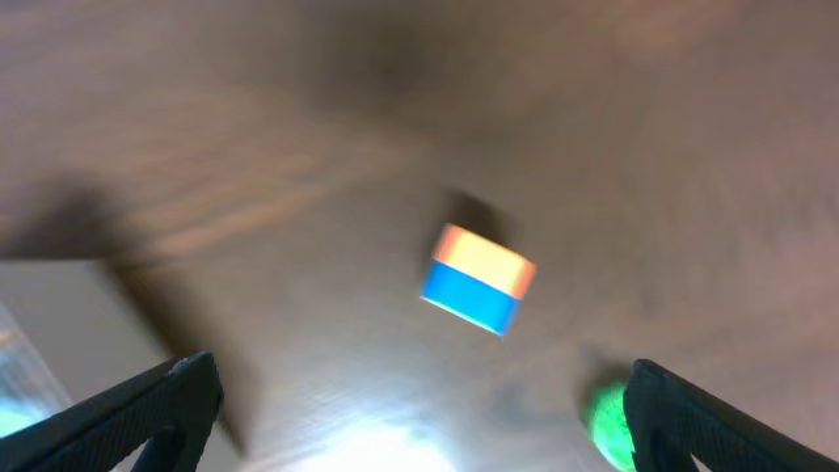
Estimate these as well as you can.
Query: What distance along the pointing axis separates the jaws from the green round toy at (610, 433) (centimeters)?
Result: 13.1 centimeters
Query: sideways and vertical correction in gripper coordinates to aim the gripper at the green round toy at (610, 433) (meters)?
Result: 0.130 meters right, 0.168 meters down
